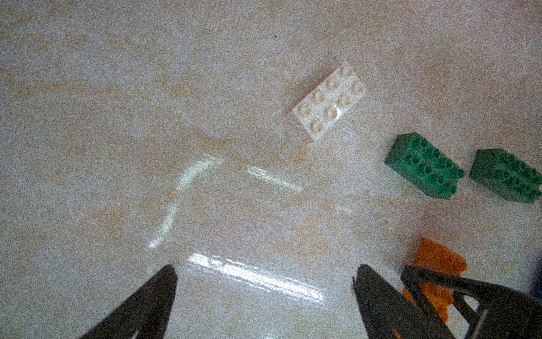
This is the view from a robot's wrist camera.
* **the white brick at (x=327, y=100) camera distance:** 16cm
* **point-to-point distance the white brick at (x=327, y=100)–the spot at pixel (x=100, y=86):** 18cm
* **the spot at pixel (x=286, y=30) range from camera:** 17cm
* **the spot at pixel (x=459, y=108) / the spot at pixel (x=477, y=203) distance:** 10cm
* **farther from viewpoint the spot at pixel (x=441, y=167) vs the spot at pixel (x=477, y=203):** the spot at pixel (x=477, y=203)
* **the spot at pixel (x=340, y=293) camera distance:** 18cm
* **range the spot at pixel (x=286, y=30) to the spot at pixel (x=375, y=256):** 22cm
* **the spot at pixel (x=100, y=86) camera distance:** 15cm
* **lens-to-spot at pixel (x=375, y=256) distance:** 19cm
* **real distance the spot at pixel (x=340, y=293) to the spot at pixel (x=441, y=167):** 15cm
